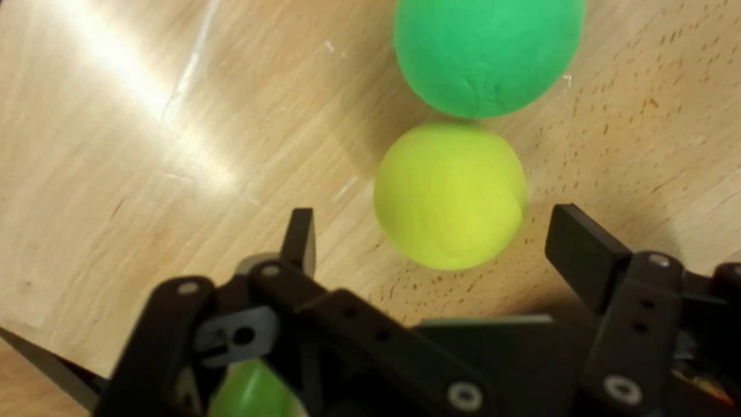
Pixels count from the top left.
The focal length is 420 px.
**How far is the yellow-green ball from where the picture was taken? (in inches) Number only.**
5.6

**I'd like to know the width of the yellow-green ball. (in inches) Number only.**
2.2

